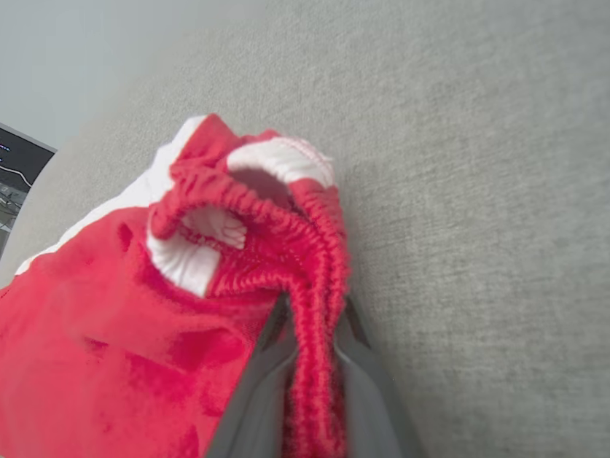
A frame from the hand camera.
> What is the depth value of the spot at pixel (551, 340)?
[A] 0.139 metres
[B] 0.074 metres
B
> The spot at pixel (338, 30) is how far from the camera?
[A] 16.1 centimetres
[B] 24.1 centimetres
A
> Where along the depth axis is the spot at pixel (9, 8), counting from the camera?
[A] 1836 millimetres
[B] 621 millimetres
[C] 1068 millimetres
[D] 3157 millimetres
B
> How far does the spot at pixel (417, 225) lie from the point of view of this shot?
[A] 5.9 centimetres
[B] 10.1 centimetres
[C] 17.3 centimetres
B
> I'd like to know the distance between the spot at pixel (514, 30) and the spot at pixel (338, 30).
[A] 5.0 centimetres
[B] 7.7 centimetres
B
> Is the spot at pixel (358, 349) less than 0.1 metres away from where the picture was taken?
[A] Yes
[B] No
A
